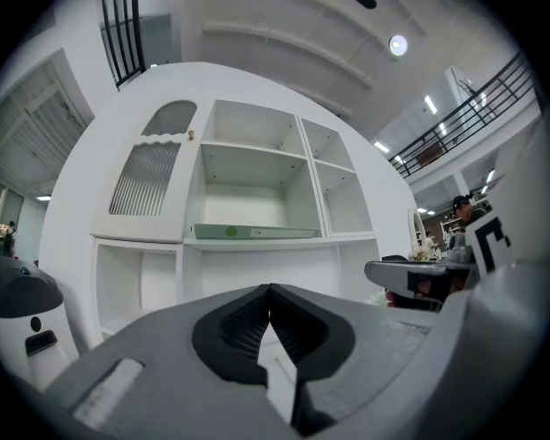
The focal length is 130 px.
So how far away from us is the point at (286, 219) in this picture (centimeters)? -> About 66.8 centimeters
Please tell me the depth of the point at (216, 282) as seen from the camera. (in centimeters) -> About 48.8 centimeters
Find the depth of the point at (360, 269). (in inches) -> About 22.6 inches
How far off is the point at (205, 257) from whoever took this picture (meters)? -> About 0.503 meters
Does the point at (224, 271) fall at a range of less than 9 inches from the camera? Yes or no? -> No
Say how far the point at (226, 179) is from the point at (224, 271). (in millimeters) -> About 408 millimeters
